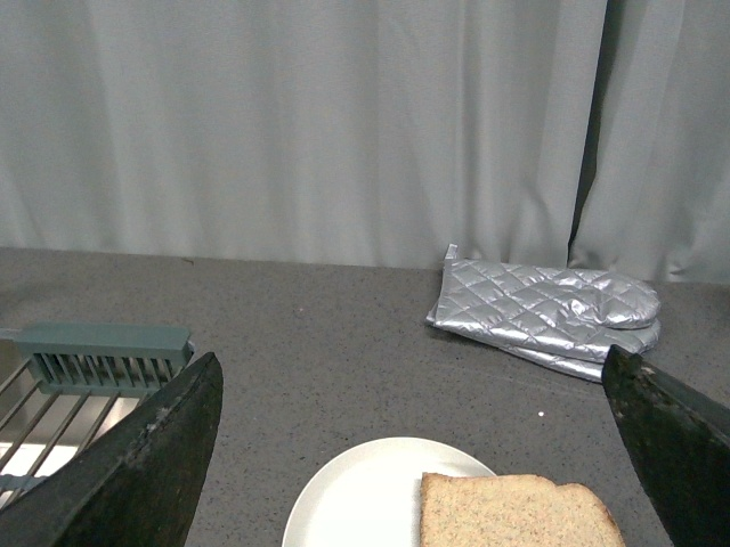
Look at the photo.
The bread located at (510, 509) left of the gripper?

no

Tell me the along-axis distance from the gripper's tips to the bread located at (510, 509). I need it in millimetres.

125 millimetres

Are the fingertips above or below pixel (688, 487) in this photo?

above

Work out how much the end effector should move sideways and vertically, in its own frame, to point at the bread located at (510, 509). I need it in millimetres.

right by 98 millimetres, down by 242 millimetres

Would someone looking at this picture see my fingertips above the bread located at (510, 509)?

yes

